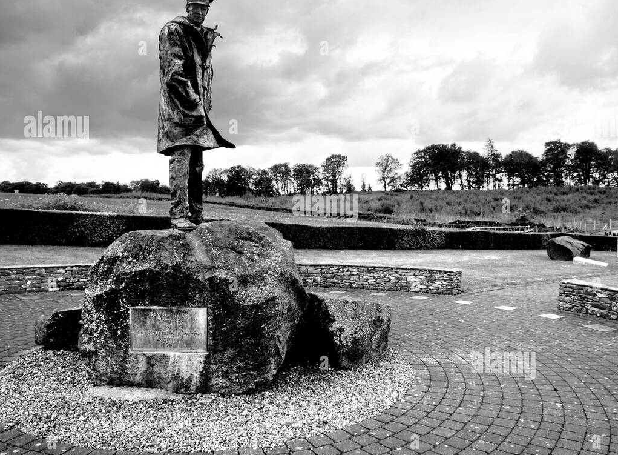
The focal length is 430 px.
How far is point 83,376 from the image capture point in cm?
546

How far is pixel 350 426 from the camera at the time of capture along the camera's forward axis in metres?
4.34

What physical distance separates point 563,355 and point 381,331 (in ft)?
10.2

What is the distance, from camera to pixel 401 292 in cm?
1287

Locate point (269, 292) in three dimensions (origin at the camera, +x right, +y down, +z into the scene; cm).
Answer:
(-46, 77, 508)

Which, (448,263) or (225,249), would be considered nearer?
(225,249)

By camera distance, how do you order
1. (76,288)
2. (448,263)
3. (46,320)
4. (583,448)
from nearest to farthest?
(583,448) → (46,320) → (76,288) → (448,263)

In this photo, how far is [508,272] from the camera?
17145 mm

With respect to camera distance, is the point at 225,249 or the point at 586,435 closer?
the point at 586,435

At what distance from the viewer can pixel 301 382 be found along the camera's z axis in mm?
5339

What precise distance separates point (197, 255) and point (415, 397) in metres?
3.12

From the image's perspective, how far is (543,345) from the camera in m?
7.37

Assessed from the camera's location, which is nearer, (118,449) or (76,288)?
(118,449)

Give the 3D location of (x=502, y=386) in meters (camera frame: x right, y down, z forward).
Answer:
(2.48, 2.03, 5.37)

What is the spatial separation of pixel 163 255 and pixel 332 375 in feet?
8.62

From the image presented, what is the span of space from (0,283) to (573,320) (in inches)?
574

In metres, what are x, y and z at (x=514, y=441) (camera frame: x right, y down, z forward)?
(1.94, 2.02, 3.96)

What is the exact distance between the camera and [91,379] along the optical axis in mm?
5313

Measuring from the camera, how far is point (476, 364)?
247 inches

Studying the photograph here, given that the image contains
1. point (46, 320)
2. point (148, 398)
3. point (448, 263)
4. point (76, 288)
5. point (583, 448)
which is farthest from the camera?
point (448, 263)

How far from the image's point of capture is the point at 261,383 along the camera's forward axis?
4.98 metres

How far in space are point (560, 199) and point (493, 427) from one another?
74.7 metres

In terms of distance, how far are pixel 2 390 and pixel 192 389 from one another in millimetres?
2301
